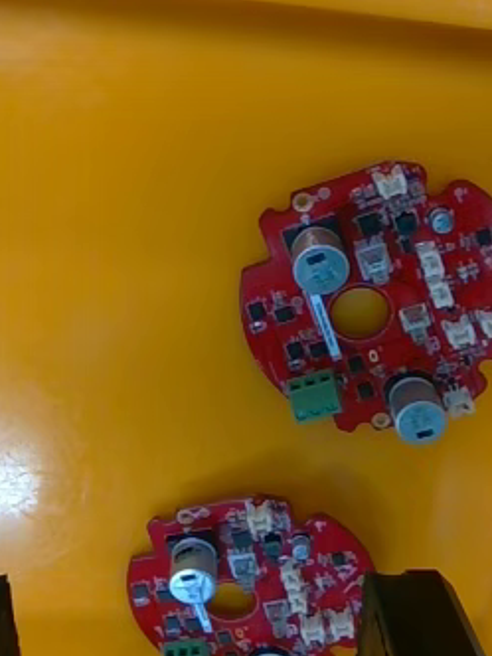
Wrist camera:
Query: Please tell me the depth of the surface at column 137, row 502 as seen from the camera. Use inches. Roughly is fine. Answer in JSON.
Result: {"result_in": 11}
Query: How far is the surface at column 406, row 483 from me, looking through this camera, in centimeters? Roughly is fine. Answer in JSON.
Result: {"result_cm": 30}
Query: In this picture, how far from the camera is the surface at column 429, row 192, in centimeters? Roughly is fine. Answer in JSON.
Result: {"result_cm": 24}
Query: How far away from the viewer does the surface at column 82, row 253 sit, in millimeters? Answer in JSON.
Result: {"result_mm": 237}
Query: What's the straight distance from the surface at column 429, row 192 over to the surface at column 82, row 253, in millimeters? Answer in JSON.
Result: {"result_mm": 110}
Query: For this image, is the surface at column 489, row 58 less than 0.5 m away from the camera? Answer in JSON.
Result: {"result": true}
